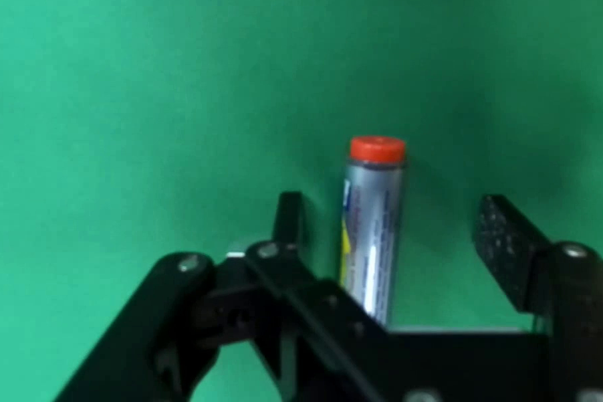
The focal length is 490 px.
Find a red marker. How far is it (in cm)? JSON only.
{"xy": [373, 229], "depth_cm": 15.6}
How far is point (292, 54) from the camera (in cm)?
15.3
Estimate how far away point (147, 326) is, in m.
0.094
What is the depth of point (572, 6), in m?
0.155
